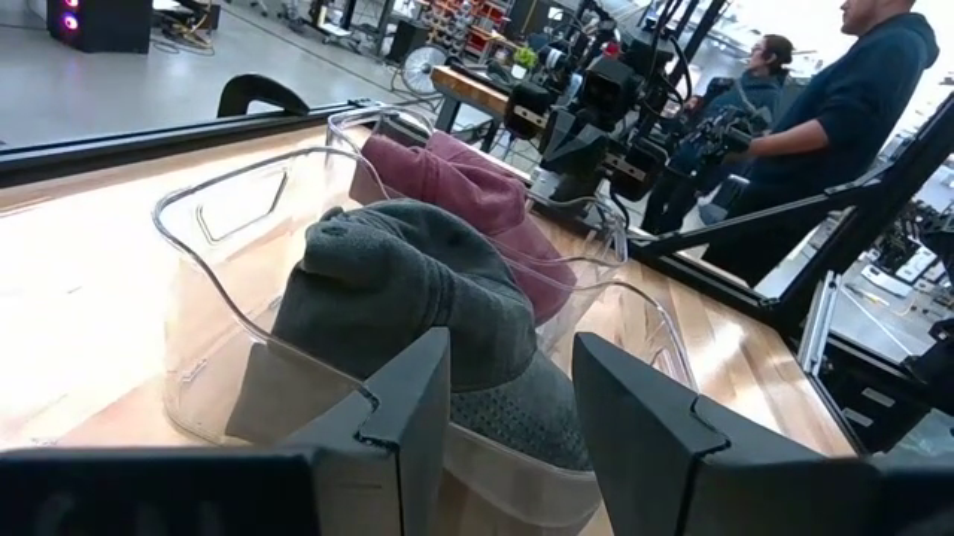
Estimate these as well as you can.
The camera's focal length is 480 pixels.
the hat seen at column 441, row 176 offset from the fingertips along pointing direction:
0.304 metres.
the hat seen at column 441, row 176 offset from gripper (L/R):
Left: 0.043 metres.
